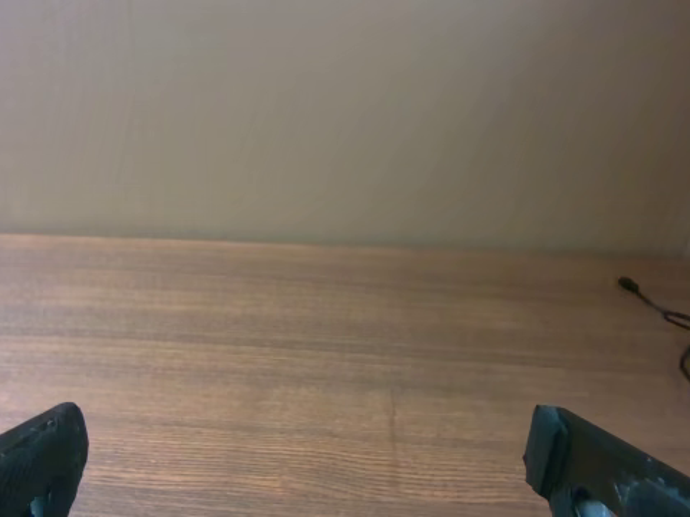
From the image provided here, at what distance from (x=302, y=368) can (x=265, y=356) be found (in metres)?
0.037

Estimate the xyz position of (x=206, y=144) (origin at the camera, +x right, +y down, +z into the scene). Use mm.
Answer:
(-178, -146, 585)

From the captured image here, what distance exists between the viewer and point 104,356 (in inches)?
15.62

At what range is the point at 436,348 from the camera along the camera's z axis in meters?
0.443

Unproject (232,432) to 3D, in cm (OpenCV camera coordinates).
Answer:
(-8.2, 12.6, 33.2)

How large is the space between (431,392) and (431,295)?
165 mm

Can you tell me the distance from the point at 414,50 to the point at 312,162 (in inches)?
7.08

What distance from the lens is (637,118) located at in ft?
1.964

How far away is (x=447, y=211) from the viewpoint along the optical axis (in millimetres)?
641

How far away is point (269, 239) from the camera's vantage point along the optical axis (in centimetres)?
64.6

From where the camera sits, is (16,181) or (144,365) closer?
(144,365)

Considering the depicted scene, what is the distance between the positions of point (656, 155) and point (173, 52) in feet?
2.028

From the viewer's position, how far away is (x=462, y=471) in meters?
0.317

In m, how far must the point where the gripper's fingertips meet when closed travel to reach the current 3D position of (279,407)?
0.280

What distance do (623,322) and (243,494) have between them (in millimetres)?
424

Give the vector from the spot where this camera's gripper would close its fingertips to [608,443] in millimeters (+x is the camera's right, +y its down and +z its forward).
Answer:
(49, -5, -16)

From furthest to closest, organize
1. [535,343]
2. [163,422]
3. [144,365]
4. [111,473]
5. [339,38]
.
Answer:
[339,38] → [535,343] → [144,365] → [163,422] → [111,473]

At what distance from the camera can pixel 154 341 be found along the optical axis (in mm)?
421

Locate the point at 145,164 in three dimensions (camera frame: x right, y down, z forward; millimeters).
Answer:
(-260, -123, 592)

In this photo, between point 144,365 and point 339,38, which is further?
point 339,38

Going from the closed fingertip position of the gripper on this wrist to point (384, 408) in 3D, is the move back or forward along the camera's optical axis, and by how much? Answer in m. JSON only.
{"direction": "forward", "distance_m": 0.272}

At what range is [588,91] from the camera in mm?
581

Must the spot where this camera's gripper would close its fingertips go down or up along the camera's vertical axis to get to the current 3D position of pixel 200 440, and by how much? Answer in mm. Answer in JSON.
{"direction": "down", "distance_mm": 94}

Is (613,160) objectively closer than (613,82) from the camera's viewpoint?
No

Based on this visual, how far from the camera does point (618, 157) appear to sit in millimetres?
620

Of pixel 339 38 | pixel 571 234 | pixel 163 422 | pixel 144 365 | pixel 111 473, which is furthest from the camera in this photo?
pixel 571 234

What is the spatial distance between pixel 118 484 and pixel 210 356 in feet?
0.448
